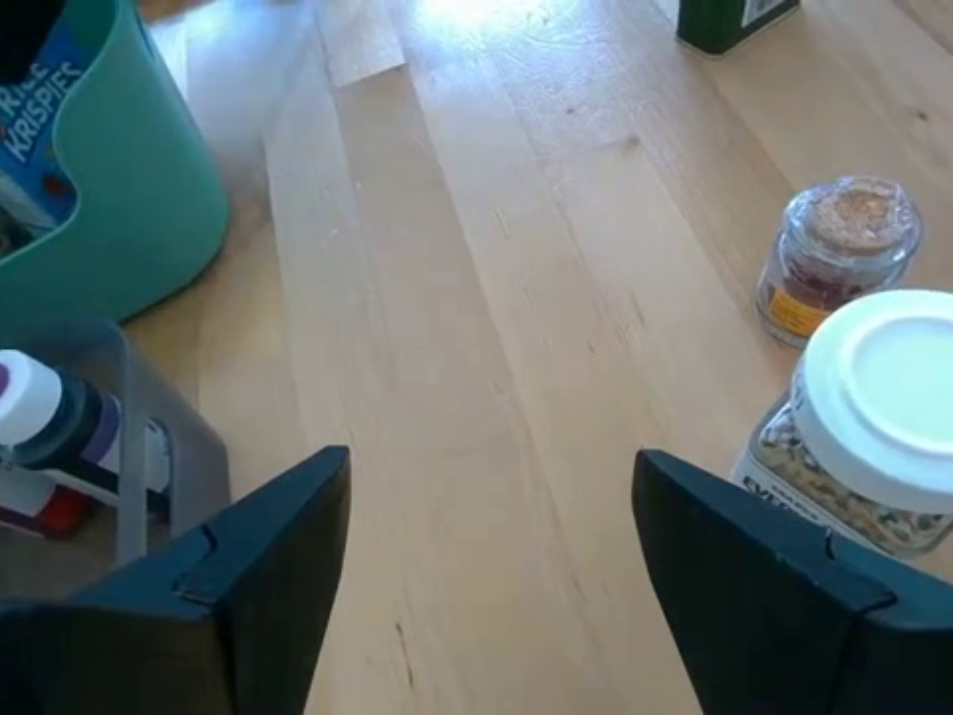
The lateral and vertical move bringing the gripper in line with the small spice jar at pixel [832, 247] is 11.6 cm to the right and 2.1 cm up.
The along-axis distance from the fingertips to the white-lidded jar at pixel [902, 420] works out to 1.5 cm.
The lateral shift required before the jaws line up with the white-lidded jar at pixel [902, 420] is 8.0 cm to the right.
Projected onto the approach axis, the distance from the fingertips to the small spice jar at pixel [832, 247] comes to 10.6 cm.
